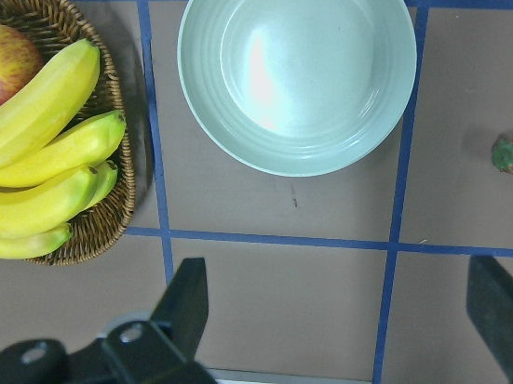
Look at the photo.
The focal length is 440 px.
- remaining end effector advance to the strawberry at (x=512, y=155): 22 cm
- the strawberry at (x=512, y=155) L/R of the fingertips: Right
